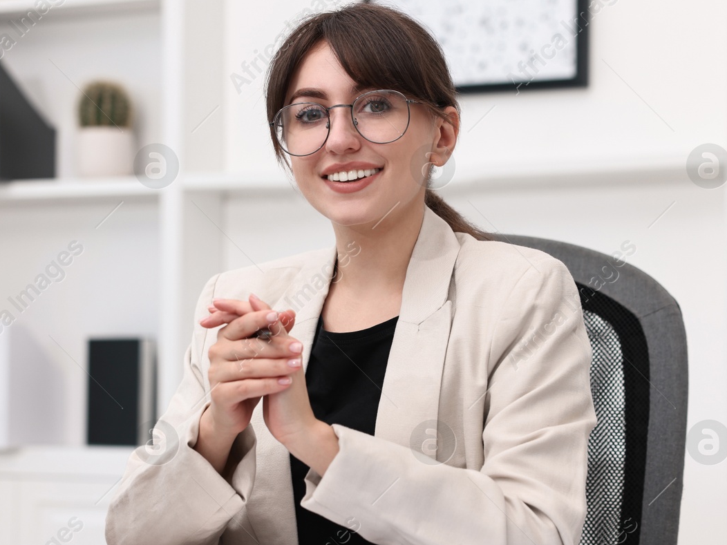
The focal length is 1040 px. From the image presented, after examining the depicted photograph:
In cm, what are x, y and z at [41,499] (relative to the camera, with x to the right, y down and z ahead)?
(-84, 59, 266)

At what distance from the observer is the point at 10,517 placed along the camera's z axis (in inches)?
106

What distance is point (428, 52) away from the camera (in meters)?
1.45

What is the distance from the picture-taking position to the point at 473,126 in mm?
2594

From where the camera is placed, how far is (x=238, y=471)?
1.28 m

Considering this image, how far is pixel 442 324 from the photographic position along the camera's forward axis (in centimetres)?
135

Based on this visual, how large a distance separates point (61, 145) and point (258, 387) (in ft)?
6.70

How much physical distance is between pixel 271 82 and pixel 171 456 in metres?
0.57

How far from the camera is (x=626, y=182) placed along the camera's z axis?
98.1 inches

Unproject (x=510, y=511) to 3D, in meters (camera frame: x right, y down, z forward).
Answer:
(0.15, 0.25, 1.09)

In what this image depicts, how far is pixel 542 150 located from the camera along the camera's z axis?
8.39 ft

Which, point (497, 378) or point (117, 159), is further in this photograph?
point (117, 159)

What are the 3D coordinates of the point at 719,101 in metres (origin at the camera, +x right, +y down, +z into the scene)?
(0.80, -0.38, 2.43)

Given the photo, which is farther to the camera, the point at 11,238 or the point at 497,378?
the point at 11,238

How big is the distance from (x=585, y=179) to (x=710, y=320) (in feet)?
1.40

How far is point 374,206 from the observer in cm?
144

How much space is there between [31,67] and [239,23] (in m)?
0.67

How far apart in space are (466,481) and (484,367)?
0.80 ft

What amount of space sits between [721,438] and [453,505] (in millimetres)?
1444

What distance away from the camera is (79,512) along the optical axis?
263 centimetres
